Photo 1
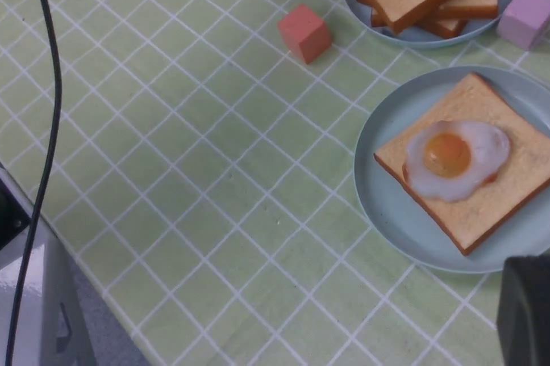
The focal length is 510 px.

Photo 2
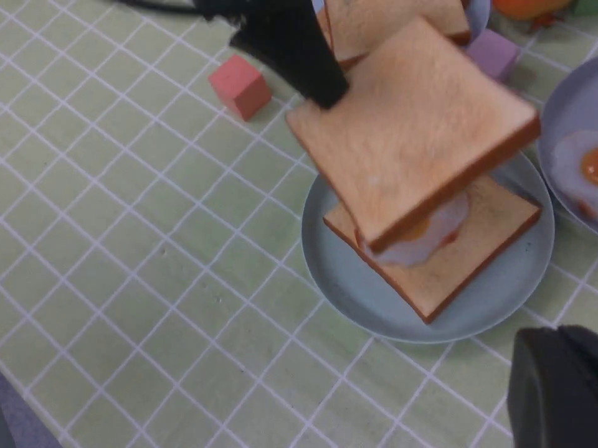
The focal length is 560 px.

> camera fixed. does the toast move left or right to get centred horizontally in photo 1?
left
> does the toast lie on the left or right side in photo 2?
right
